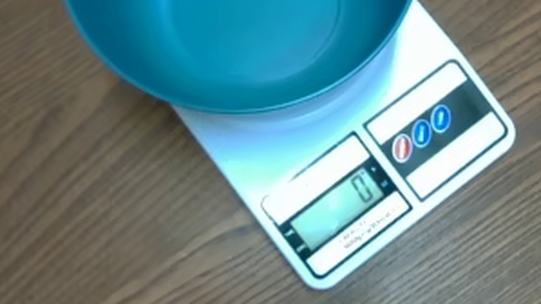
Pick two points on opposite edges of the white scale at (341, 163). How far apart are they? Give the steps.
True span: about 15.2 cm
Edge pixels: (247, 203), (456, 48)
Apparent span = sqrt((456 - 247)^2 + (203 - 48)^2) = 260 px
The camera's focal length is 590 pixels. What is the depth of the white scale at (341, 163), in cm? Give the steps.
Depth = focal length * true span / apparent span = 590 * 15.2 / 260 = 34.5 cm
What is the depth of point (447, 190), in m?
0.342
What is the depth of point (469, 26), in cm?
37.3
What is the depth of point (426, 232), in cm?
35.2
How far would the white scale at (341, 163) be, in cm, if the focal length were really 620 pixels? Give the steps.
Depth = focal length * true span / apparent span = 620 * 15.2 / 260 = 36.2 cm
